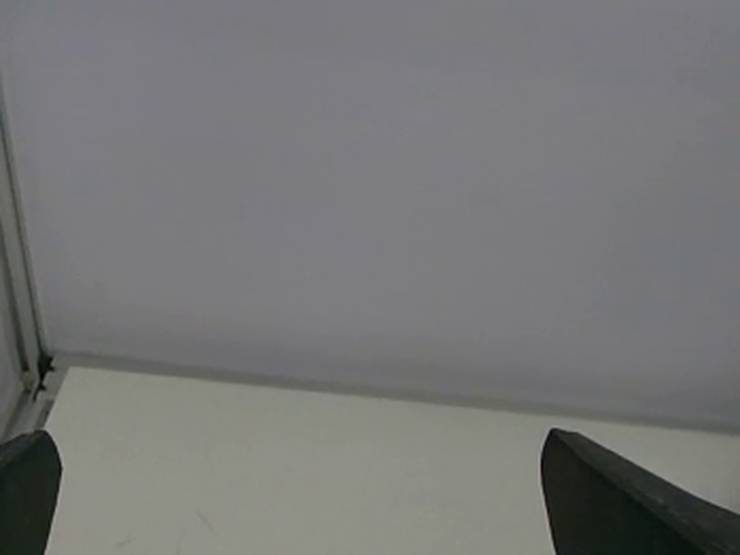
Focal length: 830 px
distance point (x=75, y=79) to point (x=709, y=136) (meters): 0.52
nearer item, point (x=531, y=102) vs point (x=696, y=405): point (x=531, y=102)
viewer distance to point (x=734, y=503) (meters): 0.80
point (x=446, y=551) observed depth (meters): 0.71
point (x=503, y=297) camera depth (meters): 0.81
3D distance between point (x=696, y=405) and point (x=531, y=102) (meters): 0.40
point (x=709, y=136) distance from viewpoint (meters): 0.71
